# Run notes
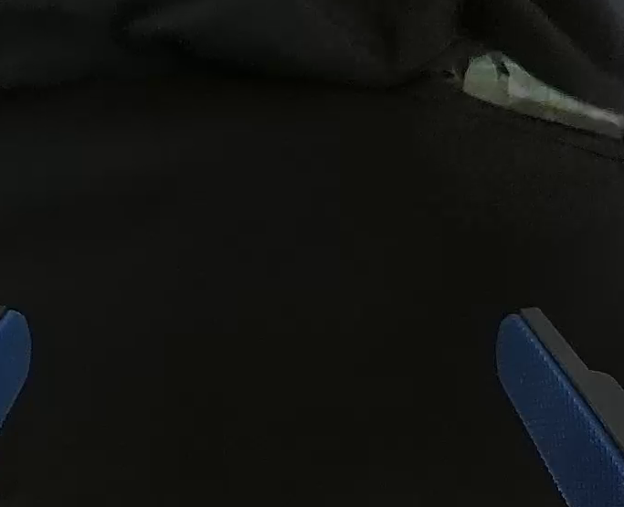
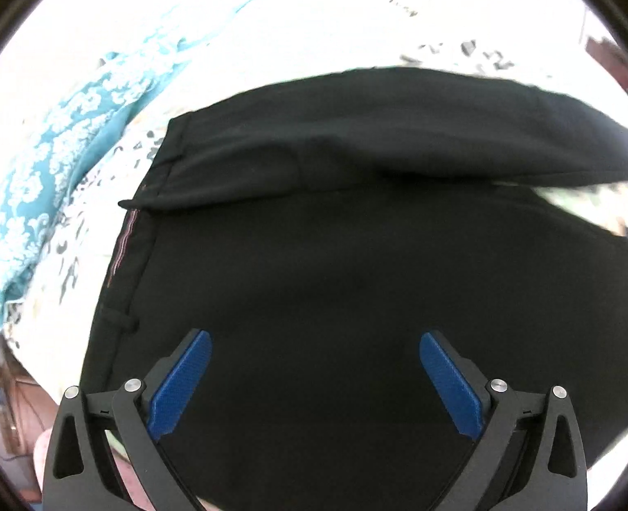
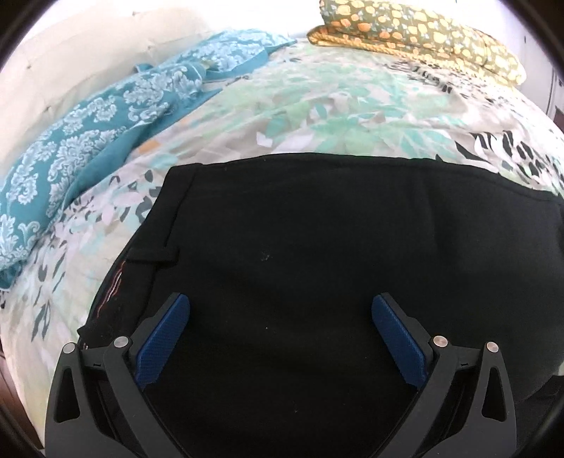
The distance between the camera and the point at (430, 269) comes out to 10.5 centimetres.
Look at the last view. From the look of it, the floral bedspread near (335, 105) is 25.4 centimetres from the camera.
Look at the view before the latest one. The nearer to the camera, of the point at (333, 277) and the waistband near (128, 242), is the point at (333, 277).
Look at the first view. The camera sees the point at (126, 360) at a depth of 22.4 centimetres.
